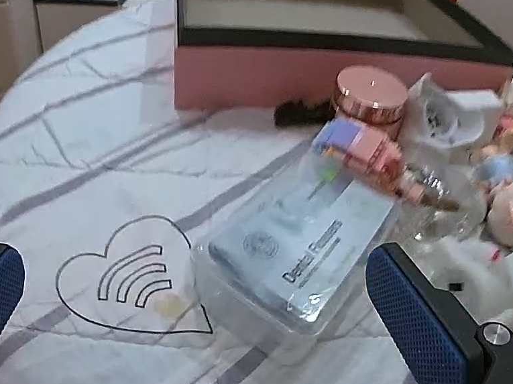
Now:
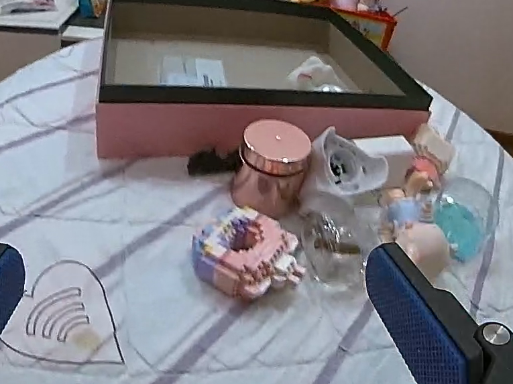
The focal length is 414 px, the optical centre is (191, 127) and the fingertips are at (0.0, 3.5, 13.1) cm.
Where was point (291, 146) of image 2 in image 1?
[387, 93]
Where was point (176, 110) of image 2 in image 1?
[261, 56]
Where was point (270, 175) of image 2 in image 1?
[367, 123]
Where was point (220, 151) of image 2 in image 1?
[307, 101]
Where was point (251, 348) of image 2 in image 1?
[355, 314]
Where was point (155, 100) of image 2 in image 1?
[239, 44]
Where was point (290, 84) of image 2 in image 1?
[376, 33]
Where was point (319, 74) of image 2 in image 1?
[400, 28]
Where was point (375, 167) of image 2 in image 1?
[469, 120]
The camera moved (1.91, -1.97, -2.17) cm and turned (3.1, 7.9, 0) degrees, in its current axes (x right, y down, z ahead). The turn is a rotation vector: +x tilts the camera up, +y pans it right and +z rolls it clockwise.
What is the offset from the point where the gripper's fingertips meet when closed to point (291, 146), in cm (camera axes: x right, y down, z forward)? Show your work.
In image 1: (387, 93)
Lens distortion: too large to triangulate
Depth by eye ≈ 25.5 cm
Right of the camera = (x - centre x) * depth / focal length = (291 - 191) * 25.5 / 414 = 6.2 cm
Down from the camera = (y - centre y) * depth / focal length = (146 - 127) * 25.5 / 414 = 1.2 cm
From the fingertips = (right, down, depth) - fingertips = (6.2, 1.2, 25.5) - (0.0, 3.5, 13.1) = (6.2, -2.3, 12.4) cm
Between the fingers? no
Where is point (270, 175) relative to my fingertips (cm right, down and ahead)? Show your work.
In image 1: (367, 123)
Lens distortion: too large to triangulate
Depth by eye ≈ 24.9 cm
Right of the camera = (x - centre x) * depth / focal length = (270 - 191) * 24.9 / 414 = 4.8 cm
Down from the camera = (y - centre y) * depth / focal length = (175 - 127) * 24.9 / 414 = 2.9 cm
From the fingertips = (right, down, depth) - fingertips = (4.8, 2.9, 24.9) - (0.0, 3.5, 13.1) = (4.8, -0.6, 11.8) cm
Between the fingers? no
